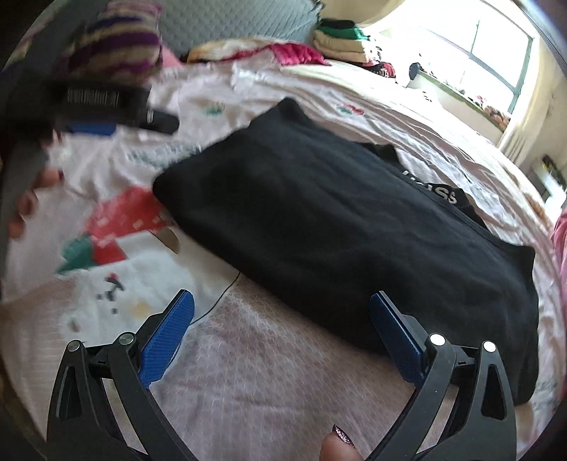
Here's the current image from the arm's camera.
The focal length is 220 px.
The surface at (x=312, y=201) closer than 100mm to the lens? No
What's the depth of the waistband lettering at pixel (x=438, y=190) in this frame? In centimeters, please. Depth: 22.9cm.
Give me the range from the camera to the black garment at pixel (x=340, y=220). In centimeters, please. Close to 14.6cm.
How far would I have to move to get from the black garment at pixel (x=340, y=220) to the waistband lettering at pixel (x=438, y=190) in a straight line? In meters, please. roughly 0.192m
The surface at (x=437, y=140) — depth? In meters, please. Approximately 0.383m.
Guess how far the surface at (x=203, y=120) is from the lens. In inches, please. Around 11.0in.
